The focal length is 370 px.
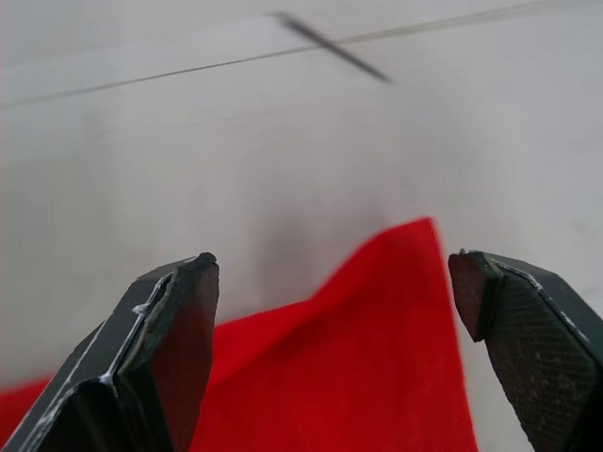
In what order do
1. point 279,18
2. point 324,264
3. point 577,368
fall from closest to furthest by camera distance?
point 577,368, point 324,264, point 279,18

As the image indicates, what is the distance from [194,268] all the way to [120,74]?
0.423 ft

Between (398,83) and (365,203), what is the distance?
0.060 m

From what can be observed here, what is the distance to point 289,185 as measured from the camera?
0.481ft

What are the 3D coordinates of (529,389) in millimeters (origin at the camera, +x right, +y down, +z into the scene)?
(44, 32, 70)

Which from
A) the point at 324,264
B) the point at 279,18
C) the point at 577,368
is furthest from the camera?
the point at 279,18

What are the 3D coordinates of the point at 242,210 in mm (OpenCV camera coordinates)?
(-23, -5, 144)

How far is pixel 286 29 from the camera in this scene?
17.0 cm

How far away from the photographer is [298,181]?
0.147 metres

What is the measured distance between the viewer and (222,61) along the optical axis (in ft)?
0.545

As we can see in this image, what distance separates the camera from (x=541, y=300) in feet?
0.217

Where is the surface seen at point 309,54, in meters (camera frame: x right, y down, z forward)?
(0.003, -0.077, 0.166)

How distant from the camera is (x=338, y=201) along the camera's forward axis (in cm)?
14.3

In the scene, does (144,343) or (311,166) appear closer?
(144,343)

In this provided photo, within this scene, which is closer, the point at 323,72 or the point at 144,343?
the point at 144,343

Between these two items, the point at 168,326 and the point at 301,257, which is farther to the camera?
the point at 301,257

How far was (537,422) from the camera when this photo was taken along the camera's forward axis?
68 millimetres

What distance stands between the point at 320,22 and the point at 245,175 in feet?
0.278

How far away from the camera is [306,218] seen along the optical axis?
14.1 cm

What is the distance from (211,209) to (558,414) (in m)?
0.120

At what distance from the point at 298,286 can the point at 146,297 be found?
6.7 centimetres

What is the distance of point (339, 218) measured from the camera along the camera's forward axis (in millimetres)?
140

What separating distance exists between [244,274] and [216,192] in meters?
0.036
